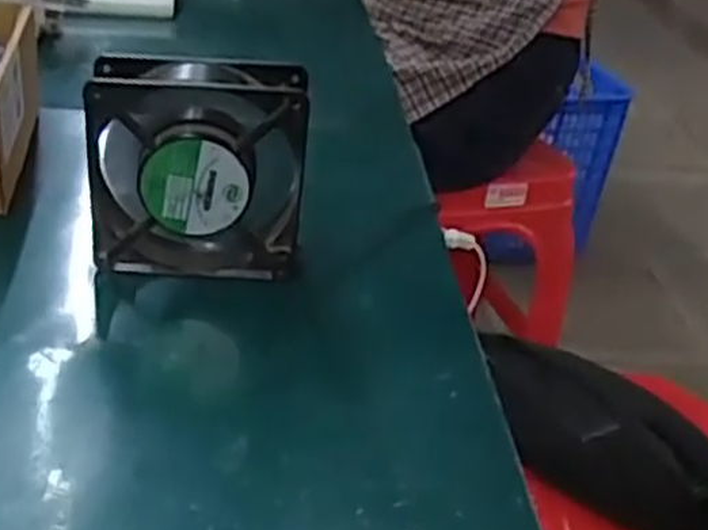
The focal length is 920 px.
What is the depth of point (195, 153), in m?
0.500
